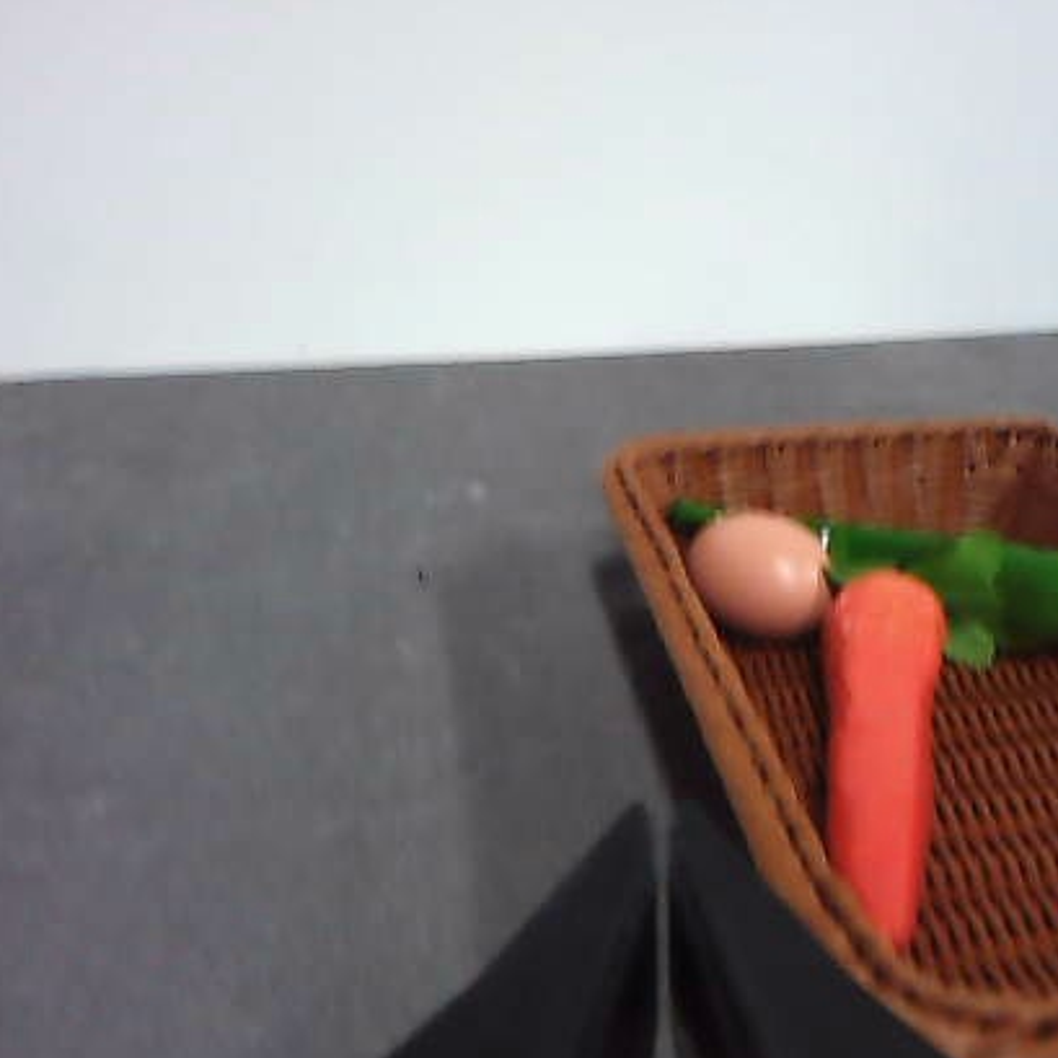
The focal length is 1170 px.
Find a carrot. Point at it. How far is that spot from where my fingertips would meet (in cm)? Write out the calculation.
Where the fingertips would meet: pixel (673, 834), depth ≈ 12.3 cm
Carrot: pixel (888, 629), depth ≈ 35.4 cm
Forward = object depth - fingertip depth = 35.4 - 12.3 = 23.1 cm
Right of the fingertips ≈ 6.7 cm
Down from the fingertips ≈ -0.6 cm
Straight-line distance = √(forward² + right² + down²) = √(23.1² + 6.7² + (-0.6)²) = 24.1 cm
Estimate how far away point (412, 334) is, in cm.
72.1
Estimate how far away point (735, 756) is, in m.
0.276
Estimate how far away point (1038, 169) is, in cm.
76.1
